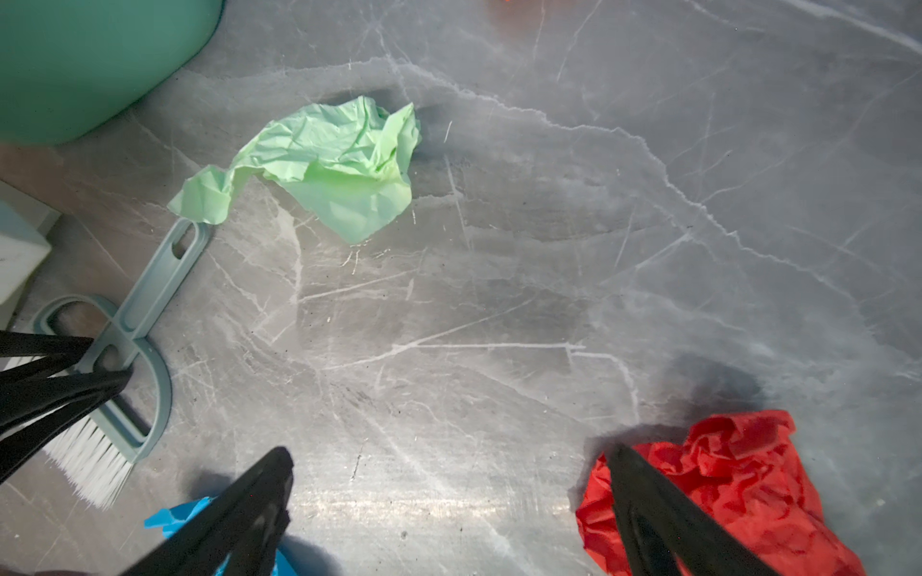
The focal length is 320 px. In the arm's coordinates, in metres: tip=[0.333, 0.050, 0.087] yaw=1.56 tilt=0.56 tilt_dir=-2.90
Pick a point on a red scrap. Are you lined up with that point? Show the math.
Red scrap: pixel (738, 479)
Going straight down, the gripper lands at: (468, 392)
Error right in the image ≈ 0.112 m
Error up in the image ≈ -0.023 m
Image right, in the arm's axes = (cos(yaw), sin(yaw)) = (cos(1.56), sin(1.56)) = (0.011, 1.000)
Image up, in the arm's axes = (-sin(yaw), cos(yaw)) = (-1.000, 0.011)
Move = error right × image right + error up × image up = 0.112 × (0.011, 1.000) + (-0.023) × (-1.000, 0.011) = (0.024, 0.112) m
New position = tip + move = (0.333, 0.050) + (0.024, 0.112) = (0.357, 0.162) m
Length of the move = √(0.024² + 0.112²) = 0.115 m
Lined up (within 0.02 m)? 0.115 ≥ 0.02, so no
